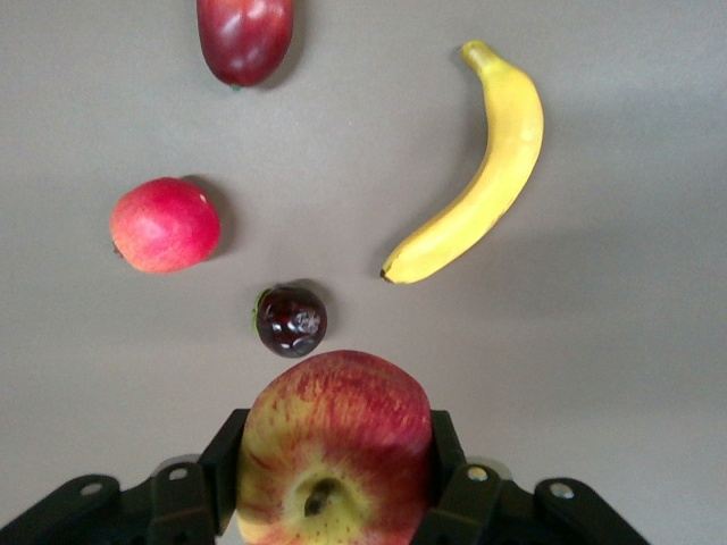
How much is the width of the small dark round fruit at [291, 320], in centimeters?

5.8 cm

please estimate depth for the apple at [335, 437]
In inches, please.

4.8 in

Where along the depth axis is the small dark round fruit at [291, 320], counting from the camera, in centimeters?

35.8 cm

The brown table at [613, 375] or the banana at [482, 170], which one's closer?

the banana

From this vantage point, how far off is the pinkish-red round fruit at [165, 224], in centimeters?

32.5 cm

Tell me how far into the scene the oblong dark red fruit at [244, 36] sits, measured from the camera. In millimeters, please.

294 mm

